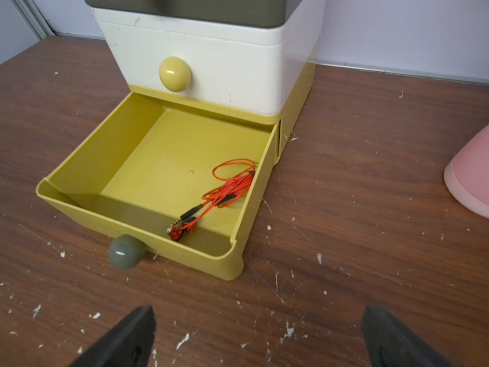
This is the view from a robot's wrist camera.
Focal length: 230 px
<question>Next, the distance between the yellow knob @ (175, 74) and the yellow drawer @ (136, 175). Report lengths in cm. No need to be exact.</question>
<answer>roughly 14 cm</answer>
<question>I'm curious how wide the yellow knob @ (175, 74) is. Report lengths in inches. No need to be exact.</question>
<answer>I'd put it at 1 in.</answer>
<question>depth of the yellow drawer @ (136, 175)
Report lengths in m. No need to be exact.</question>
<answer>Roughly 0.29 m.</answer>
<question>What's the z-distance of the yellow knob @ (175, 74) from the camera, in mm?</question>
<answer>The depth is 212 mm.</answer>
